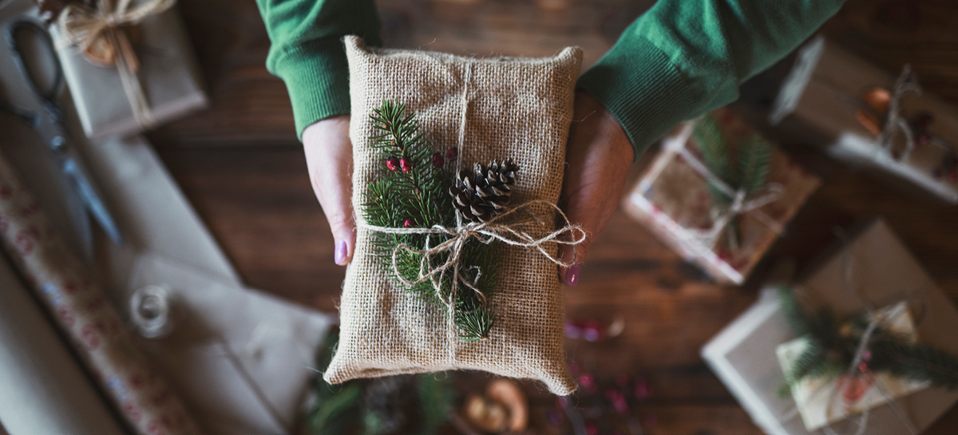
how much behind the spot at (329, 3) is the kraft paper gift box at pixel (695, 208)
0.190 m
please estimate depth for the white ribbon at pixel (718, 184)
0.654 m
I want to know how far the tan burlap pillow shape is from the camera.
0.436 m
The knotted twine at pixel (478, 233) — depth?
0.420 m
